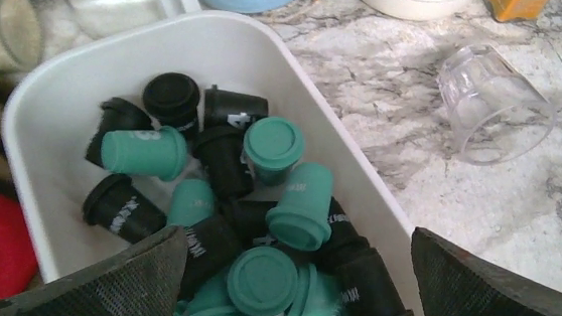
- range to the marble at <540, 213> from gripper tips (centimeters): 22
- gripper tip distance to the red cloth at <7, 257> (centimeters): 17
